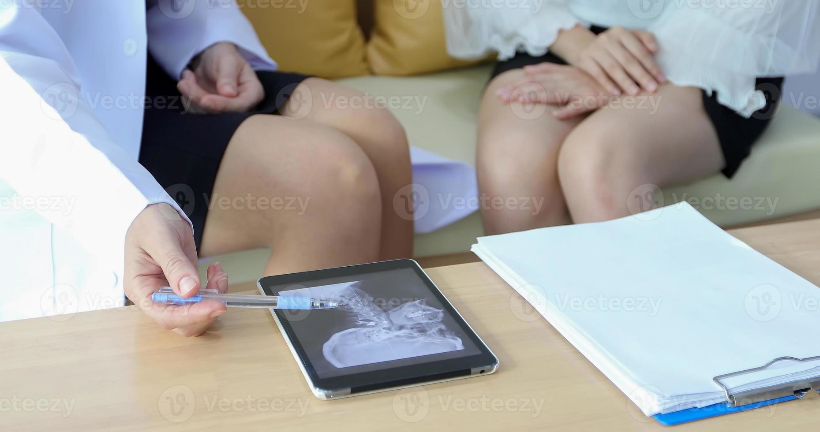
width of the ballpoint pen, in cm? approximately 0.9 centimeters
Need depth of the digital tablet from the camera. Report lengths in cm. approximately 87.3 centimeters
What's the overall length of the digital tablet, in cm? approximately 17.8 centimeters
Along whichever side is longest, how long is the ballpoint pen, in cm? approximately 14.7 centimeters
